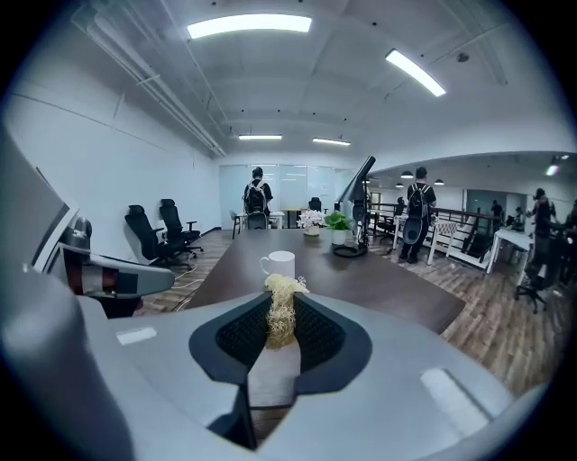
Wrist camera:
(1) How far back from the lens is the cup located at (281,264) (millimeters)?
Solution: 393mm
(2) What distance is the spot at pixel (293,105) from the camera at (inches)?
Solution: 113in
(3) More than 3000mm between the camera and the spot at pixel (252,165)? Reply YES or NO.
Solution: YES
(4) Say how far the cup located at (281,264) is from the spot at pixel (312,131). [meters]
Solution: 4.89m
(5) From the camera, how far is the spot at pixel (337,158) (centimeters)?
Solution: 442cm
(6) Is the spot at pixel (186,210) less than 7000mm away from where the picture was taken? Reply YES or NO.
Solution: YES
